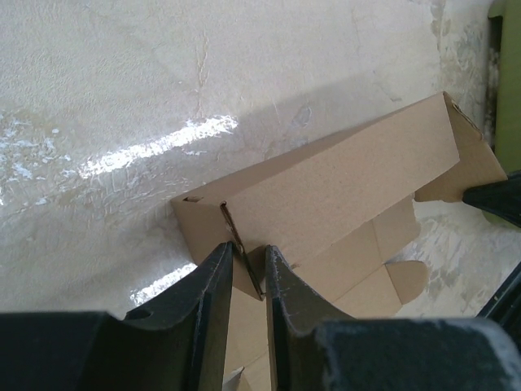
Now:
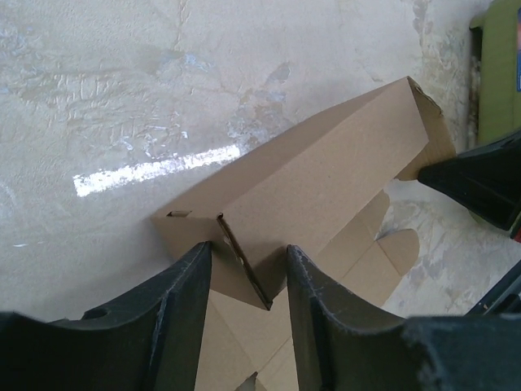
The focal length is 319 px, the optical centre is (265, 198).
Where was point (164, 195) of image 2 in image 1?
hidden
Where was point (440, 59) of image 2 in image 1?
[458, 60]
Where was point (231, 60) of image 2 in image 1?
[253, 114]
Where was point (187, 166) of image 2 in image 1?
hidden
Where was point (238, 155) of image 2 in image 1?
hidden
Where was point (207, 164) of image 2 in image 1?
hidden
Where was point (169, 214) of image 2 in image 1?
moved
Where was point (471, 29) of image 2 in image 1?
[490, 18]
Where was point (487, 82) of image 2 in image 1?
[506, 82]
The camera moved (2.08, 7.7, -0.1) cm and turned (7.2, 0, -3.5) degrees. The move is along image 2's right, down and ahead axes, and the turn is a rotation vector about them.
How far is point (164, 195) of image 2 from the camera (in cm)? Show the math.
Same point in image 1: hidden, so can't triangulate
Estimated depth ≈ 21.9 cm
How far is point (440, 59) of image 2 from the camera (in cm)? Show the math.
Same point in image 1: (458, 60)
Lens distortion: small
Without the rotation = (458, 60) rotated by (-7.2, 0, 3.5) degrees = (456, 117)
Shift in y = 117 − 59 = 58 px
Pixels from centre = 117 − 198 = -81 px
Depth = (focal length × move down − pixels from centre × move ahead) ÷ shift = (319 × 7.7 − (-81) × (-0.1)) ÷ 58 = (2456.3 − 8.1) ÷ 58 = 2448.2 ÷ 58 = 42.2 cm
